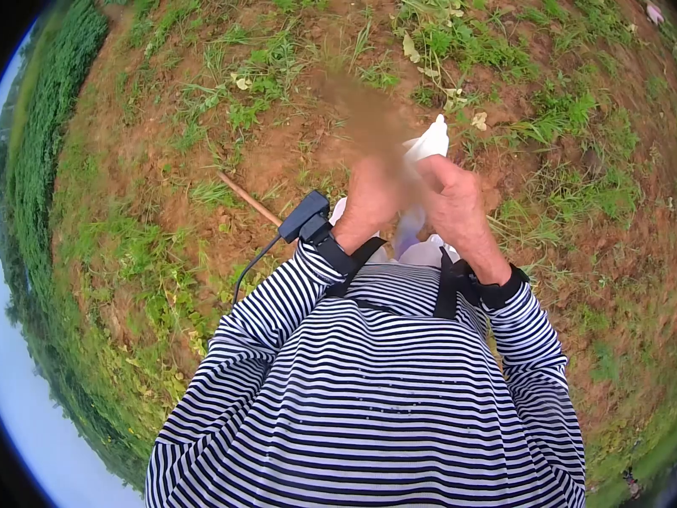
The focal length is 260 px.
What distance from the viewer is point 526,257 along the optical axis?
0.96 metres

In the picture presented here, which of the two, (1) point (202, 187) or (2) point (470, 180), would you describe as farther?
(1) point (202, 187)

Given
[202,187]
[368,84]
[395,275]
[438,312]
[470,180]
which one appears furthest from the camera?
[202,187]

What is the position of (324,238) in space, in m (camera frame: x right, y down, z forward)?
(-0.017, -0.018, 0.303)

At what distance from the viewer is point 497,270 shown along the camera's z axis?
245 millimetres

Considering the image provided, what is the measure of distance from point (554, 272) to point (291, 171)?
1357mm

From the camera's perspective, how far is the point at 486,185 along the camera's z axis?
993mm

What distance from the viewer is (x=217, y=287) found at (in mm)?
1464

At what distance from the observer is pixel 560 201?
0.81m

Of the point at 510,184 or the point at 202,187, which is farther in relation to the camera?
the point at 202,187

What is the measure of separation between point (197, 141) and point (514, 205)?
156.8 cm

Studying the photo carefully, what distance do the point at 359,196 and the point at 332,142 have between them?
0.92 metres

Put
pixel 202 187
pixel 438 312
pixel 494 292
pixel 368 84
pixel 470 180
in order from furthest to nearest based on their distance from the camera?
pixel 202 187
pixel 368 84
pixel 438 312
pixel 494 292
pixel 470 180

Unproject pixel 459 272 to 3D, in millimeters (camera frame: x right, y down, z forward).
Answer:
(153, 25, 306)

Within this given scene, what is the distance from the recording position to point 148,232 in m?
1.40

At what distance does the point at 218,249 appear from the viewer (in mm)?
1368

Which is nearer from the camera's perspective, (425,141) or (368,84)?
(425,141)

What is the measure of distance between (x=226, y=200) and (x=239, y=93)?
54.9 centimetres

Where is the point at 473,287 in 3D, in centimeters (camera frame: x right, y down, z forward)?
(16.9, 4.3, 29.4)

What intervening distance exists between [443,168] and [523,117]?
1.05m

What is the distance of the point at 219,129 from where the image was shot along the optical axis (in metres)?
1.13

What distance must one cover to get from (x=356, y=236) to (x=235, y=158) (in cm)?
113.3

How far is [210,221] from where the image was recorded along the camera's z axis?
1.32 metres
